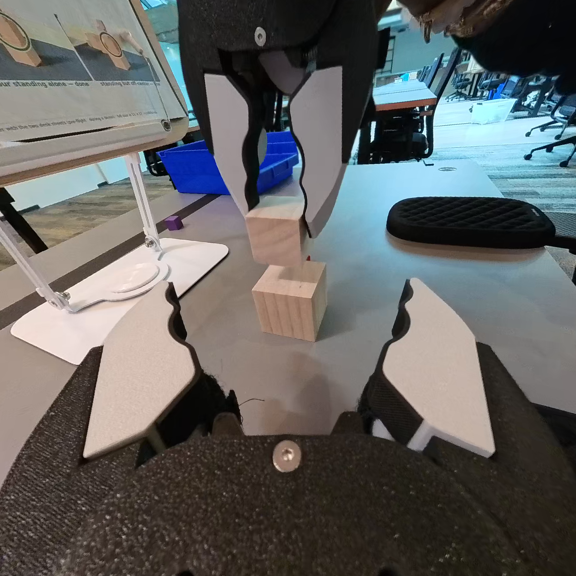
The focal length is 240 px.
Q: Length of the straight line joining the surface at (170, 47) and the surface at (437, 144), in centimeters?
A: about 497.3 cm
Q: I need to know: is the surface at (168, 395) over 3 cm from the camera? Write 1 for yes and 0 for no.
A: 1
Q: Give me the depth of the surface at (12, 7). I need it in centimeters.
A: about 18.3 cm
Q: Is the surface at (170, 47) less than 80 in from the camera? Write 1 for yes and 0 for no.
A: 0
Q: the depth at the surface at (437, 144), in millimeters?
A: about 3635 mm
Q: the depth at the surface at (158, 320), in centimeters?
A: about 9.2 cm
